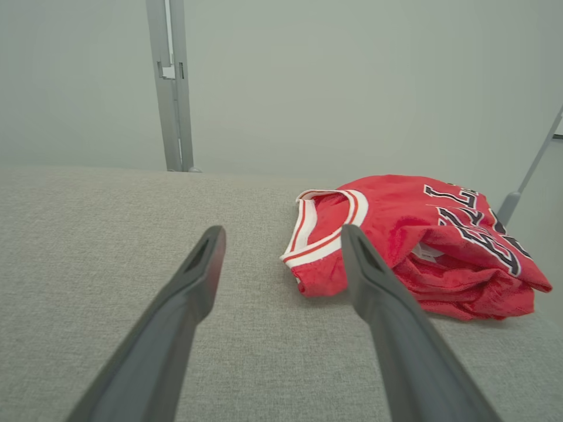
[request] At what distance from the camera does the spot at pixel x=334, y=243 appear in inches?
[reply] 10.0 inches
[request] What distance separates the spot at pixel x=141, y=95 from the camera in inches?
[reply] 27.1 inches
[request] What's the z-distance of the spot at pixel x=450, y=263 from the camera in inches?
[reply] 10.1 inches
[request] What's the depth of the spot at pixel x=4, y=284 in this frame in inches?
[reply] 9.1 inches
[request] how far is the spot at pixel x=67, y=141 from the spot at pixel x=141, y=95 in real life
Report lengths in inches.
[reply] 9.7 inches
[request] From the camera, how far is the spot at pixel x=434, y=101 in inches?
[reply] 28.5 inches
